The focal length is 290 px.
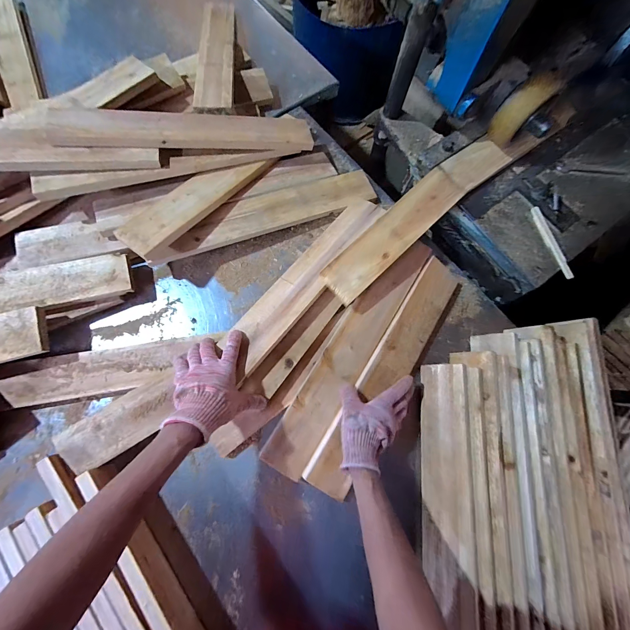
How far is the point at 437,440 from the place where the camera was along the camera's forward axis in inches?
19.69

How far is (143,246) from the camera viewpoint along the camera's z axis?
500mm

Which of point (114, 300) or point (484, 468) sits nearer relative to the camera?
point (484, 468)

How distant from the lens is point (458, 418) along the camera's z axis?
1.610ft

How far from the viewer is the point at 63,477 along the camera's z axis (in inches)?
17.05

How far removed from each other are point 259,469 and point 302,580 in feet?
0.601

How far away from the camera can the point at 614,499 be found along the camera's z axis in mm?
458

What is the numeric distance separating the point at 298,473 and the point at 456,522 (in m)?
0.255

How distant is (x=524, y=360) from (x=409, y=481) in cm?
30.1

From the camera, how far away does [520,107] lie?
514 mm

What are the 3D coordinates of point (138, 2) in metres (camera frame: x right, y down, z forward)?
(-0.475, -0.843, 0.783)

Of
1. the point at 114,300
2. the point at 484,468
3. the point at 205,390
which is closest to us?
the point at 205,390

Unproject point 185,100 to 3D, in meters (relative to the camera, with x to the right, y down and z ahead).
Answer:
(-0.289, -0.479, 0.651)

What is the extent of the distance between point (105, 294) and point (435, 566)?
0.713 m

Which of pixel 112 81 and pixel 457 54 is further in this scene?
pixel 112 81

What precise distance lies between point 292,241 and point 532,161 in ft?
1.754

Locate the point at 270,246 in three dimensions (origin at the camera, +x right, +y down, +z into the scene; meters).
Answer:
(-0.098, -0.150, 0.632)

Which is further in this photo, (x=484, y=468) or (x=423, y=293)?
(x=423, y=293)

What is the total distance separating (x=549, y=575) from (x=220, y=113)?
0.981m

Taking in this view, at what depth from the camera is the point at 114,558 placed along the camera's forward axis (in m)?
0.277

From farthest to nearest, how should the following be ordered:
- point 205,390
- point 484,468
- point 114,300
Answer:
point 114,300 → point 484,468 → point 205,390

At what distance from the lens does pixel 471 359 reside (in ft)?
1.737

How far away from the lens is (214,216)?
1.888ft
